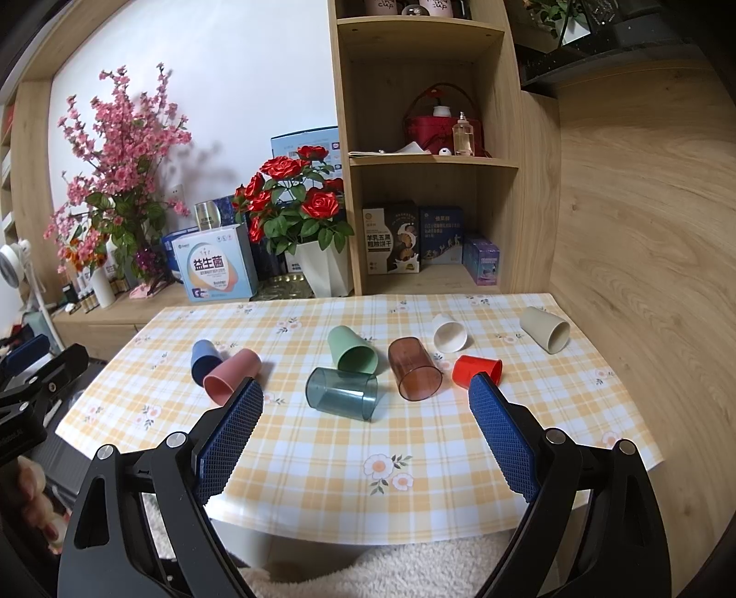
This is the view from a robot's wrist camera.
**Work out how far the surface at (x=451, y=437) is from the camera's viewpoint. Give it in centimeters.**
35 cm

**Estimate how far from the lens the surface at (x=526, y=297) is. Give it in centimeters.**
67 cm

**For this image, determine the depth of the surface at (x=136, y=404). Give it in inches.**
16 in

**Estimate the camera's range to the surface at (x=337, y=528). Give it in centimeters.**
25 cm

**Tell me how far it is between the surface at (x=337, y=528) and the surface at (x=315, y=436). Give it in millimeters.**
146 mm

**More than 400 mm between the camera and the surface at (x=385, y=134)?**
yes

